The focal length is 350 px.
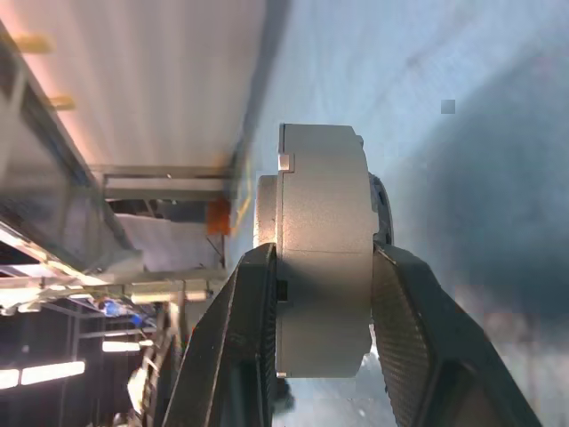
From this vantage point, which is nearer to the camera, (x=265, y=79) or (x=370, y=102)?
(x=370, y=102)

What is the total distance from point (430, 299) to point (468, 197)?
95 millimetres

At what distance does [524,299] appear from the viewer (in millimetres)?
121

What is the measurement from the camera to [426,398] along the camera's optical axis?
0.063 meters

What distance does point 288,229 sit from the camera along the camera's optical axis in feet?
0.293

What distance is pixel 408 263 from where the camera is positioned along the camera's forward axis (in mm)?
77

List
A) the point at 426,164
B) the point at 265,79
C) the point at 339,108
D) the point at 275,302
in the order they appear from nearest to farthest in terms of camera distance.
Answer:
the point at 275,302 < the point at 426,164 < the point at 339,108 < the point at 265,79

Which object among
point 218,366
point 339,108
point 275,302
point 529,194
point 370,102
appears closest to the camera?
point 218,366

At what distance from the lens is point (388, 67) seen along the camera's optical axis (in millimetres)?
210

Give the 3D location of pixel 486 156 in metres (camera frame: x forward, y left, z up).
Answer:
(0.137, -0.081, 0.023)

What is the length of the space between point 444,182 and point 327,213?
0.097 metres

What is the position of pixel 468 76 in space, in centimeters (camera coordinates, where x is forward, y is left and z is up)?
(14.7, -7.9, 5.8)

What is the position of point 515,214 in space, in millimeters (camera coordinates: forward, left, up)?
(125, -84, 0)

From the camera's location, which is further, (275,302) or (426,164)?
(426,164)

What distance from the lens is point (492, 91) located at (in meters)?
0.135

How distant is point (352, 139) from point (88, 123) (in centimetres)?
95.5

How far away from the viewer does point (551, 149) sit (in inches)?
4.40

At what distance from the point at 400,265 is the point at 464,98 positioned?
0.109 m

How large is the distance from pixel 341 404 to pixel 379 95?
0.772 ft

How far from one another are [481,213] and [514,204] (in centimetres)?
1.6

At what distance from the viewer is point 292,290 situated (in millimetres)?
88

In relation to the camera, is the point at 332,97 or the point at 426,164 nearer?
the point at 426,164

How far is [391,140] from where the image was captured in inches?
8.13
